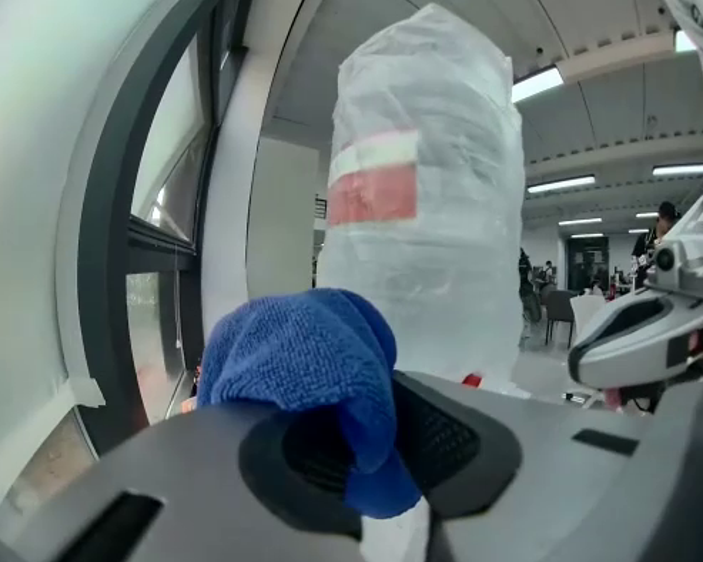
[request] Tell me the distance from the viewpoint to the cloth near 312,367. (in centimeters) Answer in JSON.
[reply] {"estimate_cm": 6.8}
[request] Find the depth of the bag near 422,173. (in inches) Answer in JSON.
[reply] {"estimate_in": 6.5}
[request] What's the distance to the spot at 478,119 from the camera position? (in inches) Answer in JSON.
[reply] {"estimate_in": 6.0}
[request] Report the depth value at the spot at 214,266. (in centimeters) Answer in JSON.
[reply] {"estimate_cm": 112.3}
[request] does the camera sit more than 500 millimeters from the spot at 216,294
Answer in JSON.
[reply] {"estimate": true}
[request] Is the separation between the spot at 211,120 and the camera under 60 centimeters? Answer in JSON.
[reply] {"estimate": false}
